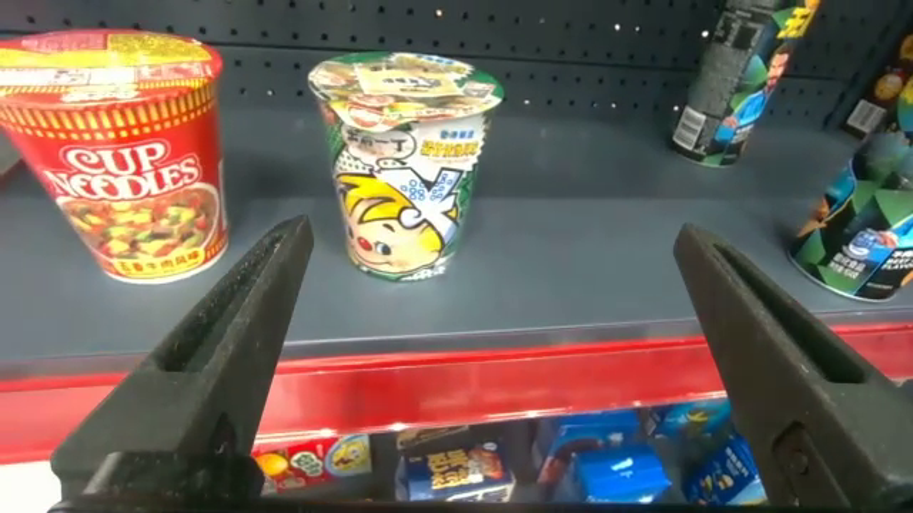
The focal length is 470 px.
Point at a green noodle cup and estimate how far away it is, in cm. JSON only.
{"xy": [407, 163], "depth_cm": 20.9}
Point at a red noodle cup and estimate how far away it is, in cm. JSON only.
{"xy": [129, 157], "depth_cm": 19.1}
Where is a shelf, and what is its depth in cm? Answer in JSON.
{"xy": [572, 271], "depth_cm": 29.0}
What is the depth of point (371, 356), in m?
0.230
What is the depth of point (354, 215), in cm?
24.0
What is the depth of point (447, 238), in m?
0.253
